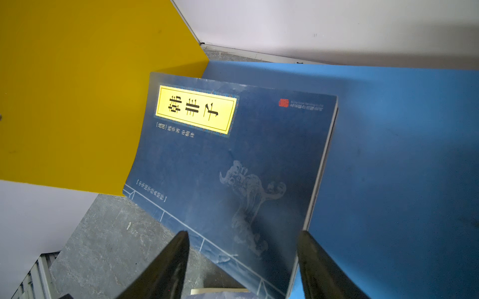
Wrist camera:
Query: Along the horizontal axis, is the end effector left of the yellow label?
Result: no
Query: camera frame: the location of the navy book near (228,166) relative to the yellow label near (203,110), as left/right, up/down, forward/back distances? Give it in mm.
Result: 22 mm to the right / 40 mm down / 20 mm back
